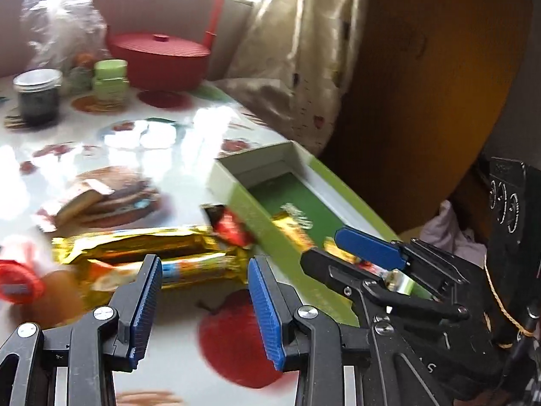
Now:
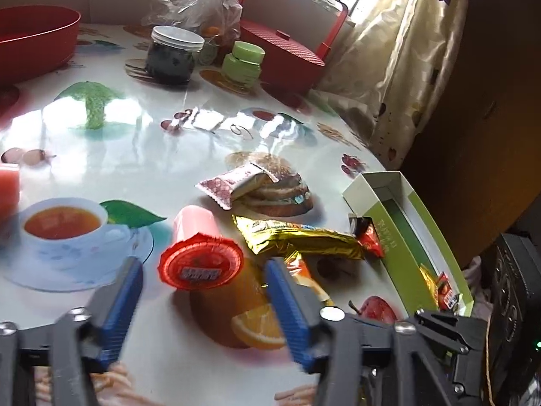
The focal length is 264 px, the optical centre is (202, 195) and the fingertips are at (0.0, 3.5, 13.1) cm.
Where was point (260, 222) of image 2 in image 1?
[71, 237]
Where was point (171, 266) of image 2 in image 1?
out of view
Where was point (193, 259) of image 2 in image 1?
out of view
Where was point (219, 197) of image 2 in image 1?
[47, 222]
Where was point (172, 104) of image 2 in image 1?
[36, 144]
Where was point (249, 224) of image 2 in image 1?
[60, 242]
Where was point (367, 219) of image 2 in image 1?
[219, 207]
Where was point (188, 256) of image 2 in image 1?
out of view
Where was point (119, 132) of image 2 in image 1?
out of view
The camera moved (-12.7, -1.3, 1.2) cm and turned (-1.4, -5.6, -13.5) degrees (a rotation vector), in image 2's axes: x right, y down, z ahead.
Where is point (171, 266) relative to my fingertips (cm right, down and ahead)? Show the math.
Same point in image 1: out of view, so can't triangulate
Estimated depth: about 13.6 cm
Right of the camera = (x - centre x) * depth / focal length = (171 - 202) * 13.6 / 264 = -1.6 cm
Down from the camera = (y - centre y) * depth / focal length = (266 - 195) * 13.6 / 264 = 3.7 cm
From the fingertips = (right, down, depth) - fingertips = (-1.6, 3.7, 13.6) - (0.0, 3.5, 13.1) = (-1.6, 0.2, 0.5) cm
If I closed now, would that point be between the fingertips? yes
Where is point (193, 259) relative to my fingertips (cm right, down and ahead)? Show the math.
Same point in image 1: out of view, so can't triangulate
Estimated depth: about 13.5 cm
Right of the camera = (x - centre x) * depth / focal length = (193 - 202) * 13.5 / 264 = -0.5 cm
Down from the camera = (y - centre y) * depth / focal length = (259 - 195) * 13.5 / 264 = 3.3 cm
From the fingertips = (right, down, depth) - fingertips = (-0.5, 3.3, 13.5) - (0.0, 3.5, 13.1) = (-0.5, -0.2, 0.4) cm
If I closed now, would that point be between the fingertips? yes
